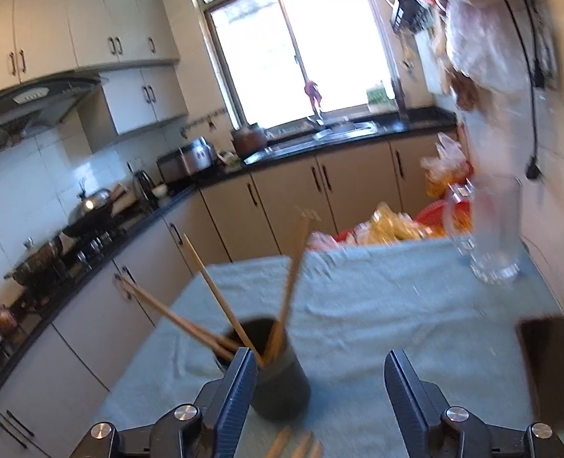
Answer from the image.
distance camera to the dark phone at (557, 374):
186 mm
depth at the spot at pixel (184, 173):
1684 mm
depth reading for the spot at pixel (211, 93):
1991 mm
